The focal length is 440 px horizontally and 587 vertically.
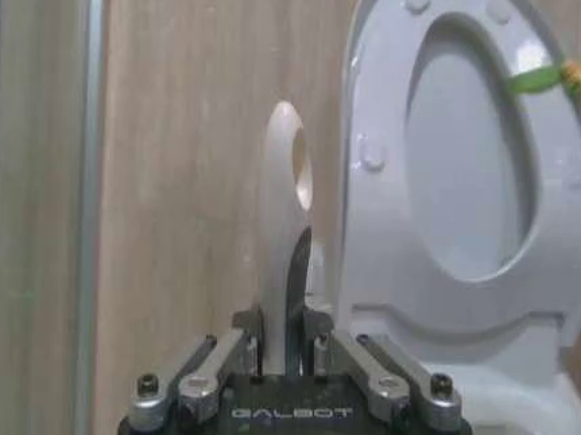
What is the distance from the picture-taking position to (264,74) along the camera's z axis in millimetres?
961

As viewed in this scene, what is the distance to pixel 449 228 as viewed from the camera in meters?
0.709

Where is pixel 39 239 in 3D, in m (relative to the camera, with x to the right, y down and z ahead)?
(-0.464, 0.030, 0.785)

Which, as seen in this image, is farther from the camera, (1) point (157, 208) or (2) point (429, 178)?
(1) point (157, 208)

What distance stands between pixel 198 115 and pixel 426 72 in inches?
19.10

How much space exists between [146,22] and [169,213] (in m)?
0.318

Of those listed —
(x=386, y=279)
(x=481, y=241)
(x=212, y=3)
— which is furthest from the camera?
(x=212, y=3)

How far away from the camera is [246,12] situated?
0.946 m

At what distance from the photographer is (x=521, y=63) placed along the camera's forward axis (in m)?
0.685

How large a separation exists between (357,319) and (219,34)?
1.877 ft

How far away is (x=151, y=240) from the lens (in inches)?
37.72

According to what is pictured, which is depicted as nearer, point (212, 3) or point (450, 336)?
point (450, 336)

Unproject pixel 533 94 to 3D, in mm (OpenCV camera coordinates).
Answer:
(369, -141, 678)

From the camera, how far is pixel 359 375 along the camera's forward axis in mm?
146

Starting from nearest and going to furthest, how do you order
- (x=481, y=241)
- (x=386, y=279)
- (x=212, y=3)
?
(x=386, y=279)
(x=481, y=241)
(x=212, y=3)

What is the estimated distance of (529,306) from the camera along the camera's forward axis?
673 millimetres

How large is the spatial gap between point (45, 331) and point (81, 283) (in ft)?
0.344

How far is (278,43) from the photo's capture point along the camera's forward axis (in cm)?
95.9

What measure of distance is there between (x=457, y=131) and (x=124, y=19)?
2.286ft

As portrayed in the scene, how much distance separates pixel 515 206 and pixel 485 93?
0.144m

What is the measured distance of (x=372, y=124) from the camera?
63.8cm

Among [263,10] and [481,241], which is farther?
[263,10]

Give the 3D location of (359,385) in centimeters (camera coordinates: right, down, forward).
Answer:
(2.2, 4.0, 14.4)
